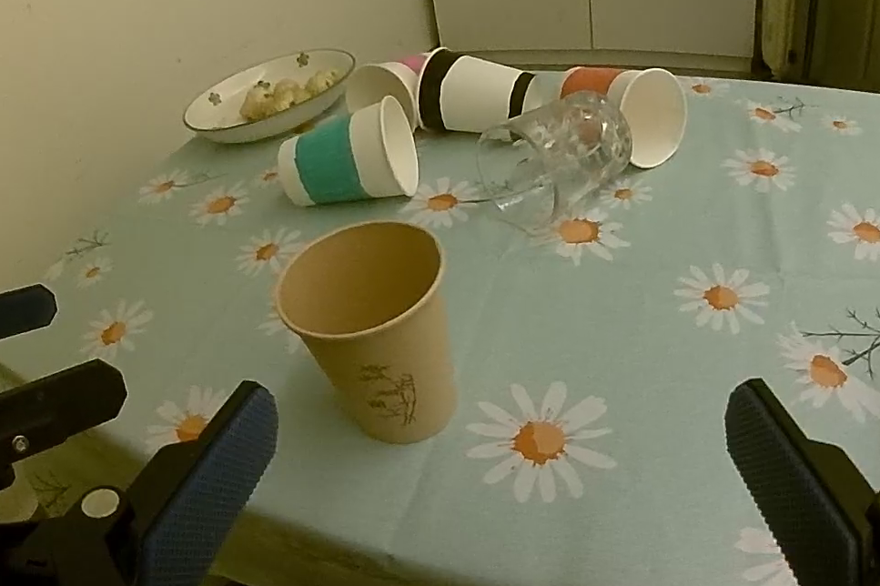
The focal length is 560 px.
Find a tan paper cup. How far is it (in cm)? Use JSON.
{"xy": [359, 297], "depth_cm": 25.2}
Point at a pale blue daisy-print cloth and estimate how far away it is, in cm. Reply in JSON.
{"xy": [582, 530], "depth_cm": 20.2}
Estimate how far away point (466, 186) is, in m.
0.418
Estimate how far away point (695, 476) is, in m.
0.214
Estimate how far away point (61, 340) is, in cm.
32.4
